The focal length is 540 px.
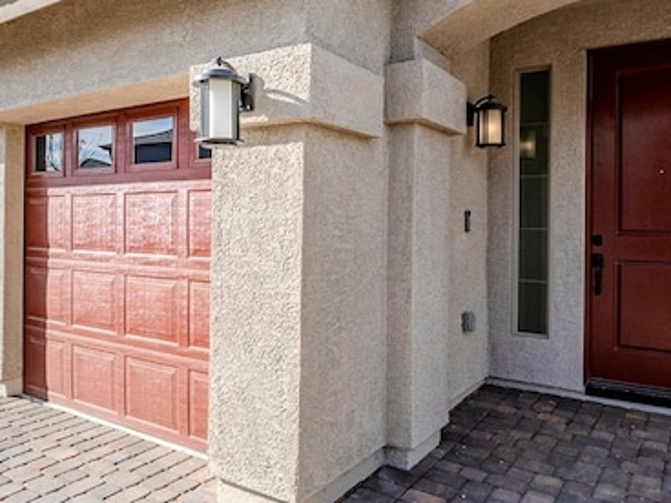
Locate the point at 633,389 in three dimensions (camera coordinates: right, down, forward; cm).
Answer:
(277, 128, 547)

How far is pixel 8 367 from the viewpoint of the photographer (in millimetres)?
5370

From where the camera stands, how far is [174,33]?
12.3 feet

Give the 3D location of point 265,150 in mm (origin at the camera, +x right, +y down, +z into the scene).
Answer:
(-433, -616, 3240)

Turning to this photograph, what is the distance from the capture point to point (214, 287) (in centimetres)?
345

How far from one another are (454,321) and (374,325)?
4.96ft

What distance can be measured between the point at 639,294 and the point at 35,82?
5.87m

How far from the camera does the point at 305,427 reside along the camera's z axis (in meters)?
3.24

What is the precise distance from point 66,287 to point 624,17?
19.3 feet

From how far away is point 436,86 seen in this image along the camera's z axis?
3923 mm

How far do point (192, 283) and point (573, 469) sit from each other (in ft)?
10.3

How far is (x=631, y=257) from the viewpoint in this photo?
17.7 feet

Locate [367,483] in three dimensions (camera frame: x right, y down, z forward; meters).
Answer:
(0.20, 1.58, 3.82)

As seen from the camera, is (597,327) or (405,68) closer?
(405,68)

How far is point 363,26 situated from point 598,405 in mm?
4114

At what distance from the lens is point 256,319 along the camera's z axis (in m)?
3.31

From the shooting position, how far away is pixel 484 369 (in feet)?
19.3

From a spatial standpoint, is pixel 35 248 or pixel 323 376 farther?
pixel 35 248

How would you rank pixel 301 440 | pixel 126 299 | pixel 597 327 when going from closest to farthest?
1. pixel 301 440
2. pixel 126 299
3. pixel 597 327

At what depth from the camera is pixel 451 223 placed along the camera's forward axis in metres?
4.93

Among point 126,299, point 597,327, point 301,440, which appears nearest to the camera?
point 301,440

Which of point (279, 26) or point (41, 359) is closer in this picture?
point (279, 26)

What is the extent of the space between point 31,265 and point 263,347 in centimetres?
346
